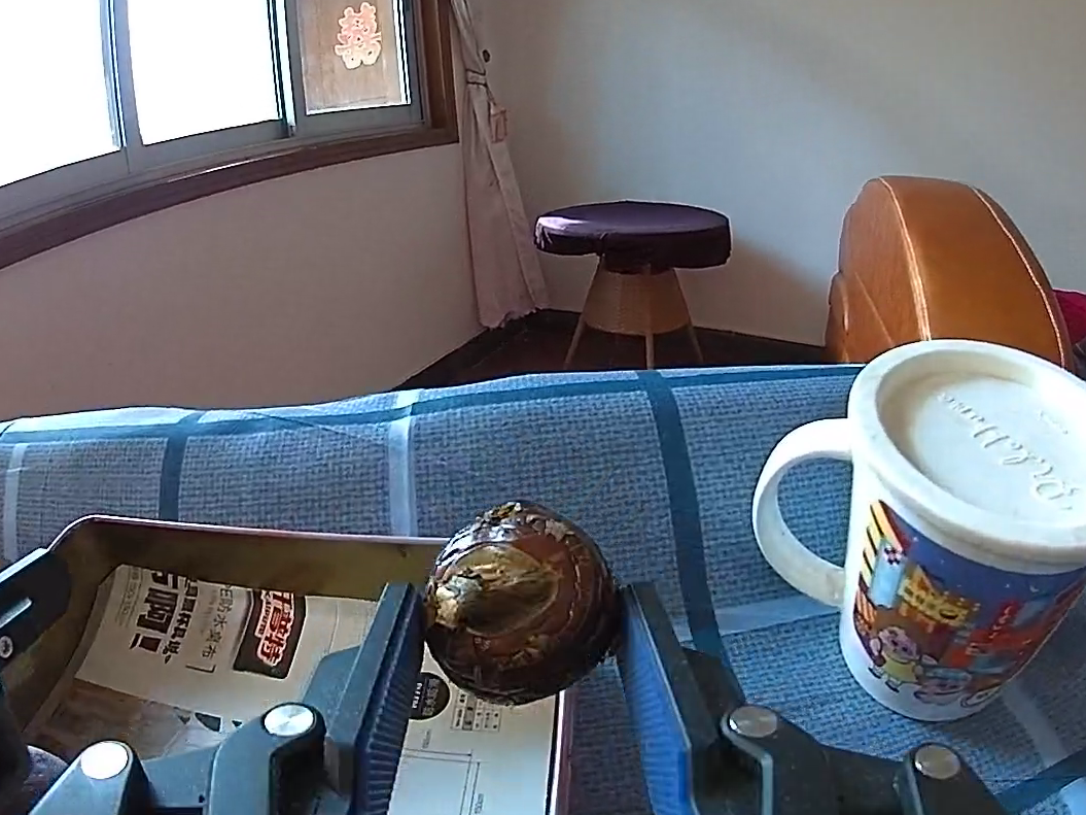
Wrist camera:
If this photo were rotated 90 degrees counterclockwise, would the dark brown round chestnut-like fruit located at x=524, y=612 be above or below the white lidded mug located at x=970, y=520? below
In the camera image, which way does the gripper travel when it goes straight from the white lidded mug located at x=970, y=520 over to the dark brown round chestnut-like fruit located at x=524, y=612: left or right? left
